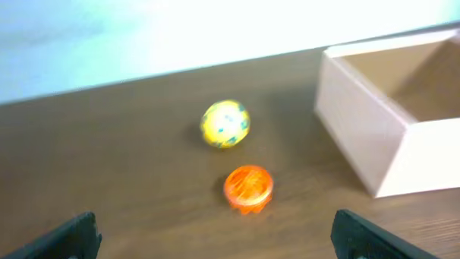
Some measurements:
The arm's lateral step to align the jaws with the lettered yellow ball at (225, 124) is 0.4 in right.
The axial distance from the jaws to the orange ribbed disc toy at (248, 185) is 6.0 in.
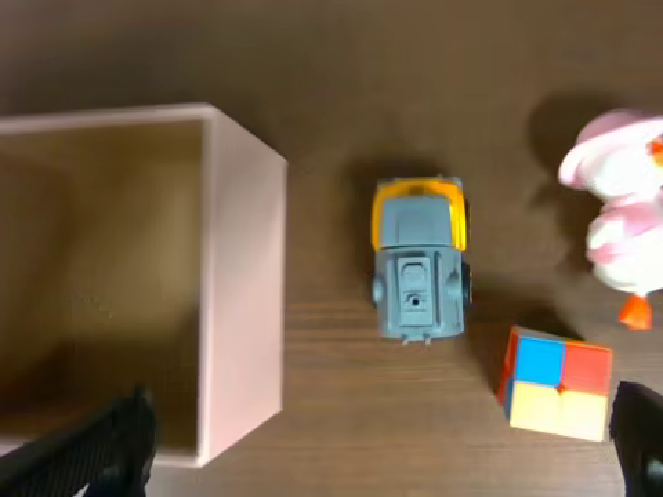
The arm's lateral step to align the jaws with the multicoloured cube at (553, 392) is 3.9 in right.
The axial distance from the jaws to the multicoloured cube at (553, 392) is 4.7 in.
